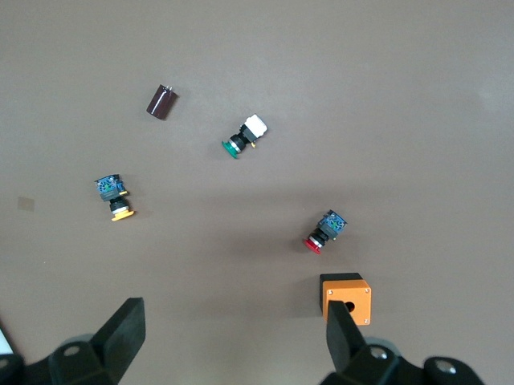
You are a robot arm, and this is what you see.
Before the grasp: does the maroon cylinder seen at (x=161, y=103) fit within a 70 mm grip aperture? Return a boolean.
True
